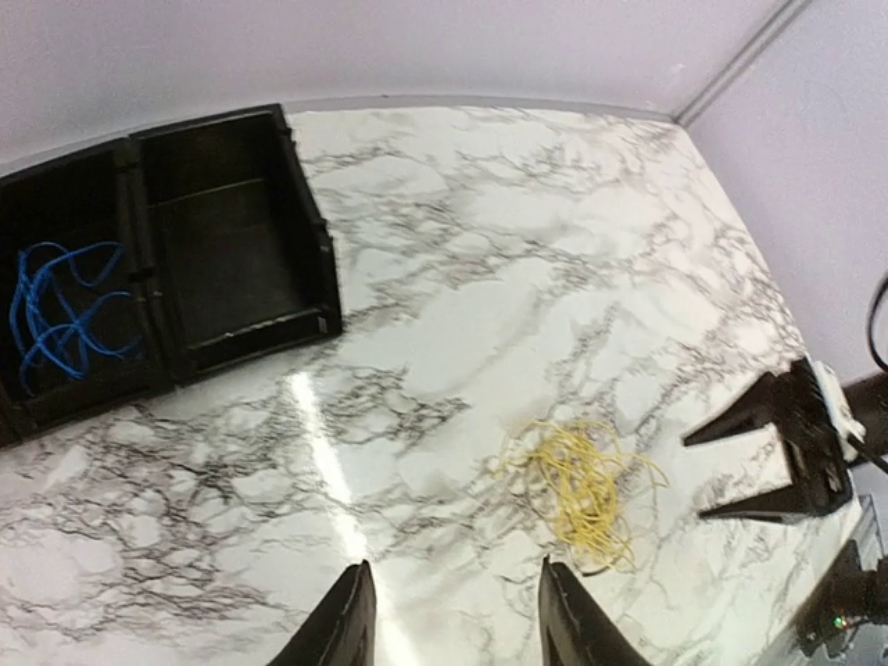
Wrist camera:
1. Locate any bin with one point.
(312, 250)
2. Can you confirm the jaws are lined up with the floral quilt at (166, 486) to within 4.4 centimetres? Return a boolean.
no floral quilt visible
